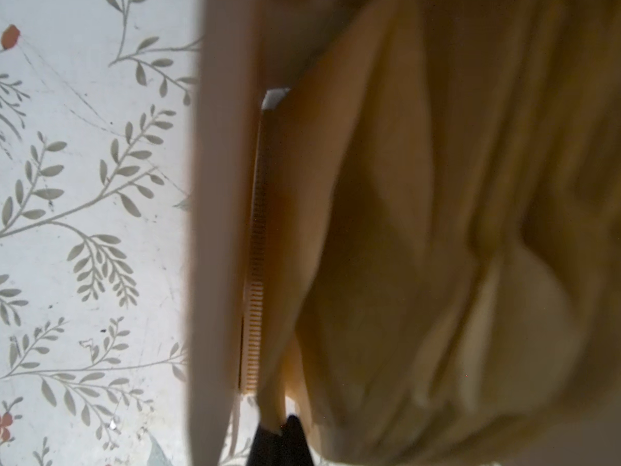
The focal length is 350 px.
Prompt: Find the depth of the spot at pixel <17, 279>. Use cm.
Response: About 13 centimetres

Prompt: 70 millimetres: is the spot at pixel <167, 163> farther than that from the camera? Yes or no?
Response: Yes

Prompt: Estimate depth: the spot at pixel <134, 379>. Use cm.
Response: About 14 centimetres

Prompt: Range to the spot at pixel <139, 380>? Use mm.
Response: About 135 millimetres

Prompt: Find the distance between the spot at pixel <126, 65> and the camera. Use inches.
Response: About 5 inches

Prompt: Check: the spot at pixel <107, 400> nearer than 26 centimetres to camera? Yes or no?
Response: Yes

